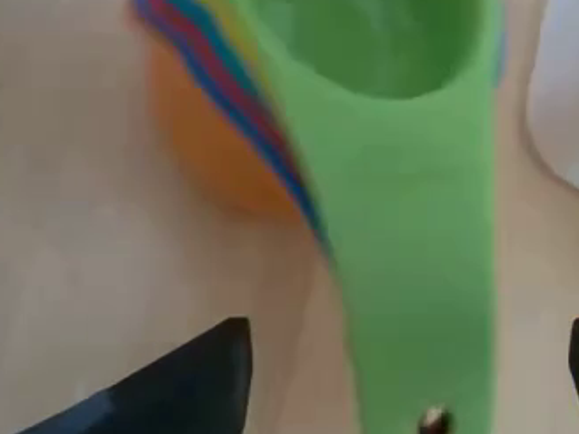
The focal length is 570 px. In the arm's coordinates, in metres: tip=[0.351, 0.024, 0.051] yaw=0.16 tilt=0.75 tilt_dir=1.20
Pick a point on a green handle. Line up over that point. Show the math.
Green handle: at (406, 272)
Where the gripper would land: (417, 339)
Error right in the image ≈ -0.004 m
Error up in the image ≈ 0.012 m
Image right, in the arm's axes = (cos(yaw), sin(yaw)) = (cos(0.16), sin(0.16)) = (0.987, 0.159)
Image up, in the arm's axes = (-sin(yaw), cos(yaw)) = (-0.159, 0.987)
Move = error right × image right + error up × image up = -0.004 × (0.987, 0.159) + 0.012 × (-0.159, 0.987) = (-0.006, 0.011) m
Target = tip + move = (0.351, 0.024) + (-0.006, 0.011) = (0.345, 0.035) m
Length of the move = √((-0.006)² + 0.011²) = 0.013 m
Lined up already (within 0.02 m)? 0.013 < 0.02, so yes
